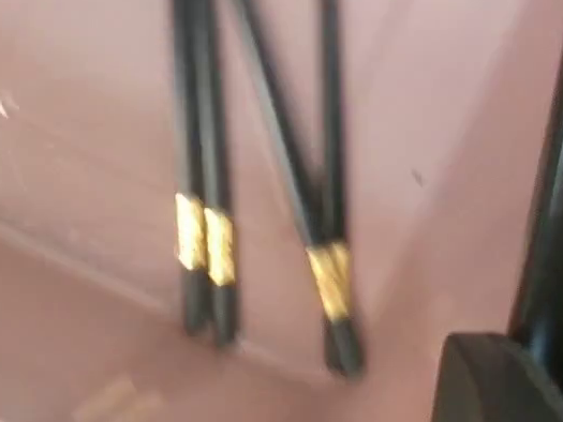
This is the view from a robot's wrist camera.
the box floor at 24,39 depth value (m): 0.284
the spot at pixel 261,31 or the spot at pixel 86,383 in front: spot at pixel 86,383
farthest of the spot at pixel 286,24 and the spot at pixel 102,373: spot at pixel 286,24
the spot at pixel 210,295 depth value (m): 0.302
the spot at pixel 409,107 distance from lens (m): 0.312
